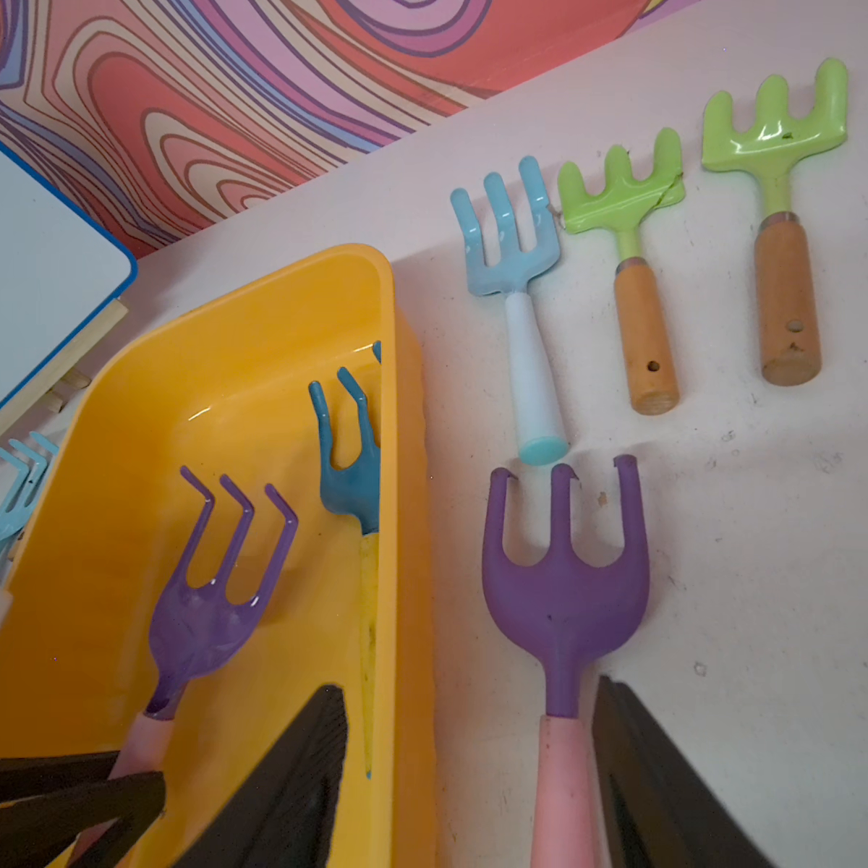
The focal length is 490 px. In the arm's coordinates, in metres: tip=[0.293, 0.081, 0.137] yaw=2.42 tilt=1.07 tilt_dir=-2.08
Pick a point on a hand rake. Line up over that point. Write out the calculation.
Hand rake: pixel (210, 626)
Where the gripper would land: (596, 740)
Error right in the picture ≈ -0.183 m
Error up in the picture ≈ 0.046 m
Picture right, in the arm's axes = (cos(yaw), sin(yaw)) = (cos(2.42), sin(2.42)) = (-0.751, 0.661)
Picture up, in the arm's axes = (-sin(yaw), cos(yaw)) = (-0.661, -0.751)
Move = error right * picture right + error up * picture up = -0.183 * (-0.751, 0.661) + 0.046 * (-0.661, -0.751) = (0.107, -0.156) m
Target = tip + move = (0.293, 0.081) + (0.107, -0.156) = (0.400, -0.075) m
Distance to move = sqrt(0.107^2 + (-0.156)^2) = 0.189 m
Already lined up (within 0.02 m)? 0.189 >= 0.02, so no
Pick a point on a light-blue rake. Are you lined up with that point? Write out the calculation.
Light-blue rake: pixel (512, 249)
Where the gripper would land: (596, 740)
Error right in the picture ≈ -0.022 m
Error up in the picture ≈ 0.269 m
Picture right, in the arm's axes = (cos(yaw), sin(yaw)) = (cos(2.42), sin(2.42)) = (-0.751, 0.661)
Picture up, in the arm's axes = (-sin(yaw), cos(yaw)) = (-0.661, -0.751)
Move = error right * picture right + error up * picture up = -0.022 * (-0.751, 0.661) + 0.269 * (-0.661, -0.751) = (-0.161, -0.217) m
Target = tip + move = (0.293, 0.081) + (-0.161, -0.217) = (0.132, -0.136) m
Distance to move = sqrt((-0.161)^2 + (-0.217)^2) = 0.270 m
Lined up (within 0.02 m)? 0.270 >= 0.02, so no
